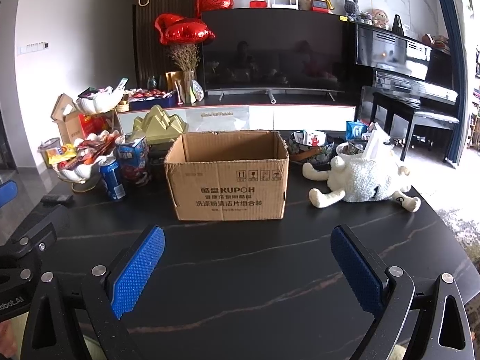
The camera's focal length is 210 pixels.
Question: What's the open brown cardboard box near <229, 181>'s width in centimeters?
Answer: 23.2

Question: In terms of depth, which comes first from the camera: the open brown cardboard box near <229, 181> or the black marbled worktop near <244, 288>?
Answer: black marbled worktop

